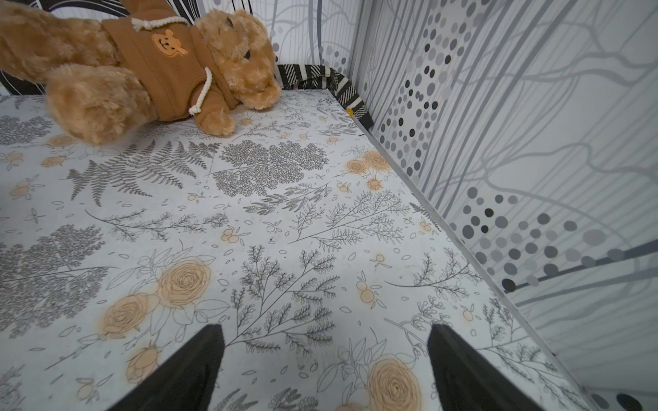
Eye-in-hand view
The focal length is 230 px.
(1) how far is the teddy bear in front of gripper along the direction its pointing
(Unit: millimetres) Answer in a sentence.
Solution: Projected onto the approach axis, the distance from the fingertips to the teddy bear comes to 248 mm.
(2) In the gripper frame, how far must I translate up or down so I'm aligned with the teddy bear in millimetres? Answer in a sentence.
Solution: The up/down offset of the teddy bear from the tool axis, in the gripper's own frame, is 102 mm up.
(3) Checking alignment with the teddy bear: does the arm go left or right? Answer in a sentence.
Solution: To line up with the teddy bear, the gripper must shift left.
